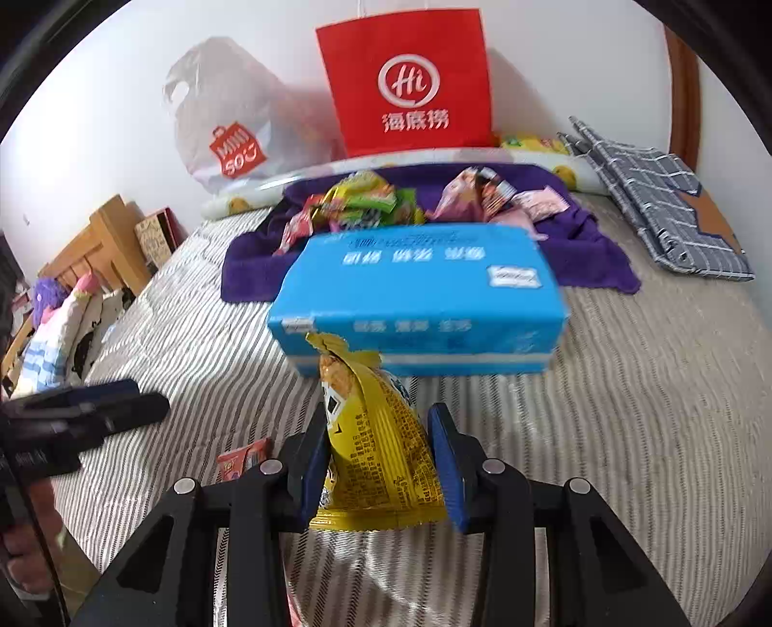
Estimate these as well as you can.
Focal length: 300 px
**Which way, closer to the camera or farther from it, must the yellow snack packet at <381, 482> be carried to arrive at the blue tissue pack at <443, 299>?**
Farther

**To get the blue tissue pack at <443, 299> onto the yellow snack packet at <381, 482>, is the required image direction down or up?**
Down

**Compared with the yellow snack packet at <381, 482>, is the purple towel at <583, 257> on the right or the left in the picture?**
Right

